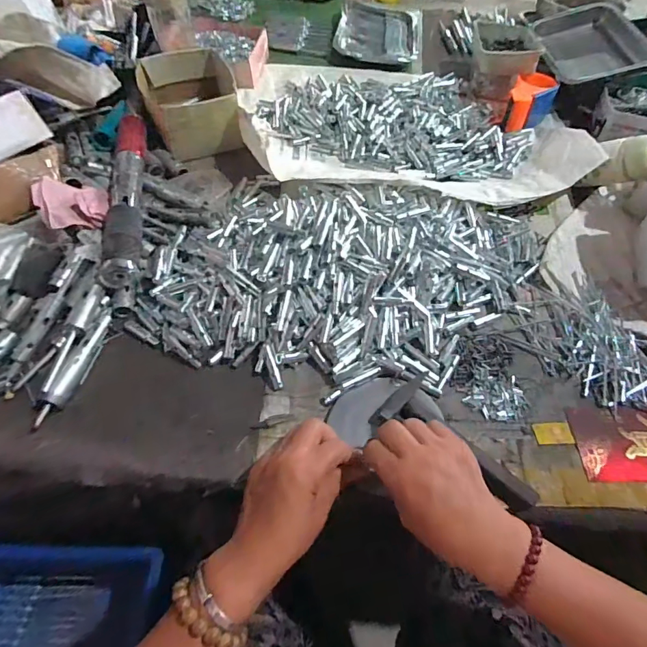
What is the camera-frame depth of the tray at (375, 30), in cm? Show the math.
Edge pixels: (332, 34), (419, 34)
Actual span across the line of sight ≈ 20.3 cm
Span in pixels = 419 - 332 = 87 px
Focal length ≈ 450 px
Distance from the camera = focal length × actual span / span in pixels = 450 × 20.3 / 87 = 105.0 cm
